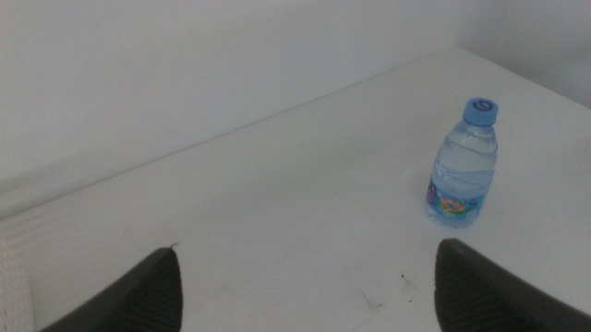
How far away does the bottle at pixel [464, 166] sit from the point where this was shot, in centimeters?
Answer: 44.5cm
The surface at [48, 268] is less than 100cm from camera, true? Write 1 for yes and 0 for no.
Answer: 1
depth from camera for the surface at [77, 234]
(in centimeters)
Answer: 55.1cm
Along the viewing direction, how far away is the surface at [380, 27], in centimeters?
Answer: 73.6cm
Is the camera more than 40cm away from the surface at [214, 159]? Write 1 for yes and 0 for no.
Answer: 1
